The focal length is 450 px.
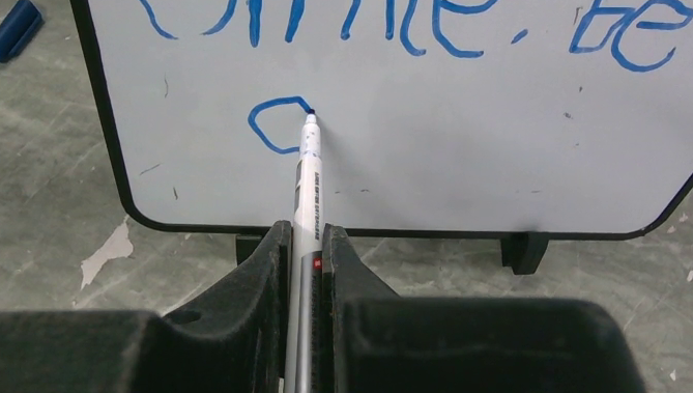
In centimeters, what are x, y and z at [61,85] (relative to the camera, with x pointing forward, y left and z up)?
(26.1, 17.2, 6.7)

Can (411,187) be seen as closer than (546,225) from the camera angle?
Yes

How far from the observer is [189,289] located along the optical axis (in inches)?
9.77

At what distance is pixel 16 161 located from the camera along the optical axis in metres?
0.247

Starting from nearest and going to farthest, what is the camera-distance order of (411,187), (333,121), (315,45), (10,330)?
(10,330)
(315,45)
(333,121)
(411,187)

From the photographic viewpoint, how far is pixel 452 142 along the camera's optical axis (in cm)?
21.3

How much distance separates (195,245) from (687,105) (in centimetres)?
25.8

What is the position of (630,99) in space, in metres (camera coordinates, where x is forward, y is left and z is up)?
(0.205, -0.128, 0.044)

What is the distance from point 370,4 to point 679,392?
0.301 m

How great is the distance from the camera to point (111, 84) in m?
0.178

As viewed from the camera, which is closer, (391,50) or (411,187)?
(391,50)

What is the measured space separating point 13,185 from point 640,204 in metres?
0.349

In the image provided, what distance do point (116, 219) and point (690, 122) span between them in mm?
300

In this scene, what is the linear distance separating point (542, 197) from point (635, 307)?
121 mm

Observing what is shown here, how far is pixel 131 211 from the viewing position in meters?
0.224

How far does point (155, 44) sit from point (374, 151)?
0.104m

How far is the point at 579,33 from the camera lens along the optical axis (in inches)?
7.13

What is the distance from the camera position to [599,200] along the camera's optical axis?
0.809 ft

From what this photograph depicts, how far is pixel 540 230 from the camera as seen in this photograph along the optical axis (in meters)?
0.259

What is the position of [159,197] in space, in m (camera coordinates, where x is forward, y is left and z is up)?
(0.219, 0.093, 0.000)

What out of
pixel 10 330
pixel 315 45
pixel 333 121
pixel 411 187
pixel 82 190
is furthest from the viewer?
pixel 82 190

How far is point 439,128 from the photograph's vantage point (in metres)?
0.206

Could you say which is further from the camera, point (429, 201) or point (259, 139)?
point (429, 201)
